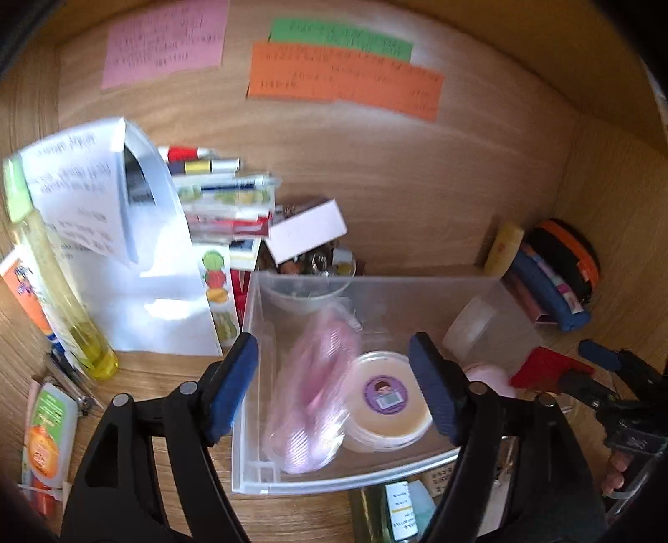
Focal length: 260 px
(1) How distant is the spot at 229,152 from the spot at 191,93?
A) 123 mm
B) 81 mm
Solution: B)
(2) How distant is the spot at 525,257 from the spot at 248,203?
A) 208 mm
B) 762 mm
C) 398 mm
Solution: C)
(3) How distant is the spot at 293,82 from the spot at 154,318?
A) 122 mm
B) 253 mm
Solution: B)
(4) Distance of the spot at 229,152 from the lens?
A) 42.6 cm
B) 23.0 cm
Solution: B)
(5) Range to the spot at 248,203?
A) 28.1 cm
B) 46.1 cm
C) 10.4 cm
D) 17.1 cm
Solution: D)
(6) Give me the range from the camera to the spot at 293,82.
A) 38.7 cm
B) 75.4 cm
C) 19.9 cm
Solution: C)
